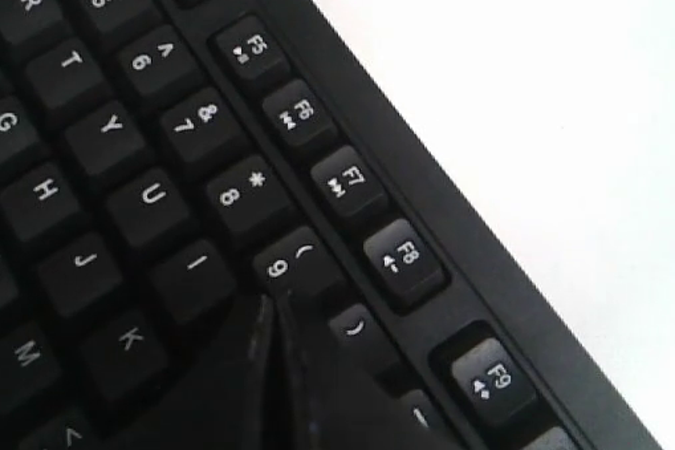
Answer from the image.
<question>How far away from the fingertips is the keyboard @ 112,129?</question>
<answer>Something like 64 mm.</answer>
